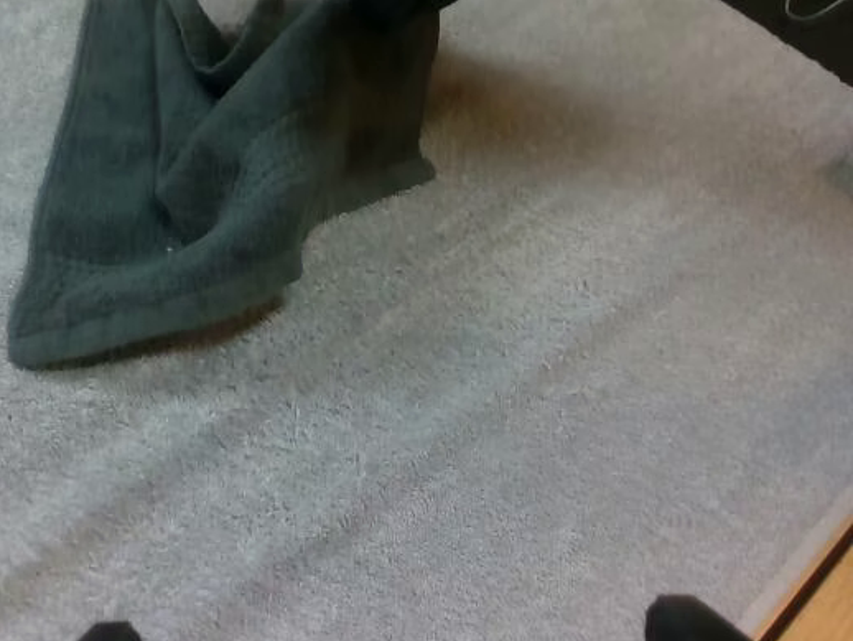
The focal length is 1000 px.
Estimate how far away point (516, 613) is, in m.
0.40
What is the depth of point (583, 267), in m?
0.51
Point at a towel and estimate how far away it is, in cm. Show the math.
Position in the image: (206, 145)
Edge pixels: (50, 159), (365, 204)
Apparent span = √((365 - 50)² + (204 - 159)²) = 318 px
True span ≈ 15.8 cm
Depth = focal length · true span / apparent span = 1000 · 15.8 / 318 = 49.7 cm
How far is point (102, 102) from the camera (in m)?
0.52
